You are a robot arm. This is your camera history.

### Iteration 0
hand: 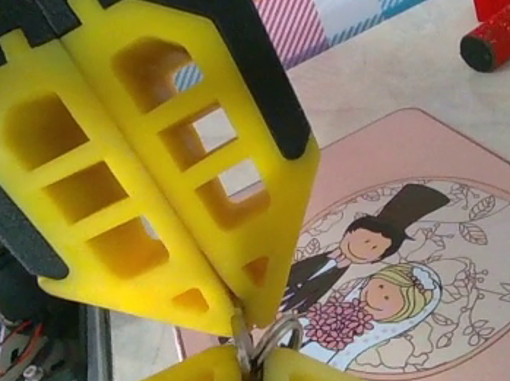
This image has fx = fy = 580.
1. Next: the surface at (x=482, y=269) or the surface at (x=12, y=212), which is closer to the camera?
the surface at (x=12, y=212)
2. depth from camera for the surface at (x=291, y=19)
0.759 meters

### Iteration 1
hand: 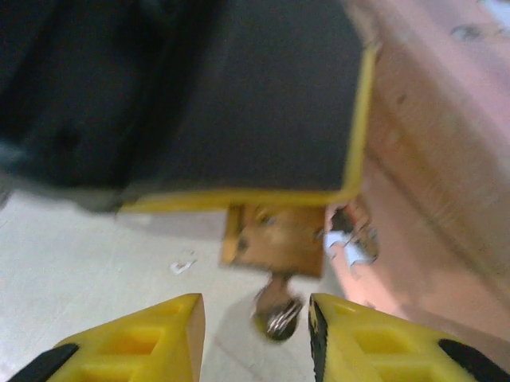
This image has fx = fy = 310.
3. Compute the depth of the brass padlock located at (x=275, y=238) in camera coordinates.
0.075 meters
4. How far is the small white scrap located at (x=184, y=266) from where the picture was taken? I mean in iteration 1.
0.140 meters
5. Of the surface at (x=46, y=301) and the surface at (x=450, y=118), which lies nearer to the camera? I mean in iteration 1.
the surface at (x=450, y=118)
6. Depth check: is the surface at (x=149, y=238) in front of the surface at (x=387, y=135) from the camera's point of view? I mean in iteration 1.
no
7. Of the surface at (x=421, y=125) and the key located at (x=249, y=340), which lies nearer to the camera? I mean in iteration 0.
the key located at (x=249, y=340)
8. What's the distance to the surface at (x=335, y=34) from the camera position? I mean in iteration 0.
0.785 meters
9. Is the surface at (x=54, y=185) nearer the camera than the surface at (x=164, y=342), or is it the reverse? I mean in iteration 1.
the surface at (x=54, y=185)
